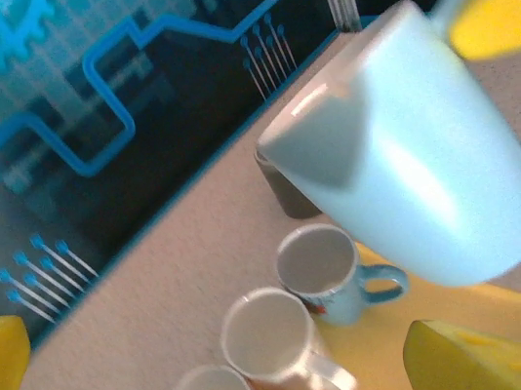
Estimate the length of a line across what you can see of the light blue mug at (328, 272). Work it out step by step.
True size ≈ 11.4 cm
Edges: (282, 241), (375, 304)
Size in the image = √((375 - 282)² + (304 - 241)²) = 112 px
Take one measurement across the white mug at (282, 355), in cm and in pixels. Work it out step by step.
True size ≈ 7.1 cm
Edges: (248, 379), (317, 331)
Size in the image = √((317 - 248)² + (379 - 331)²) = 84 px
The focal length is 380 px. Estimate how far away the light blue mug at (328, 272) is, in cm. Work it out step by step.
Depth = focal length × true size / size in the image = 380 × 11.4 / 112 = 38.7 cm
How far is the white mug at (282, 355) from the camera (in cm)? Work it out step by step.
Depth = focal length × true size / size in the image = 380 × 7.1 / 84 = 32.1 cm
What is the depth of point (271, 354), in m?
0.34
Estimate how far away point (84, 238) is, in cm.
68.0
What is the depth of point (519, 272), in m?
0.37
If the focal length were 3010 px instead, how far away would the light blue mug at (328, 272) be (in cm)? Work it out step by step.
Depth = focal length × true size / size in the image = 3010 × 11.4 / 112 = 306.4 cm
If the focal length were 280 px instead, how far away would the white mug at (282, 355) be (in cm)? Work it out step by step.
Depth = focal length × true size / size in the image = 280 × 7.1 / 84 = 23.7 cm
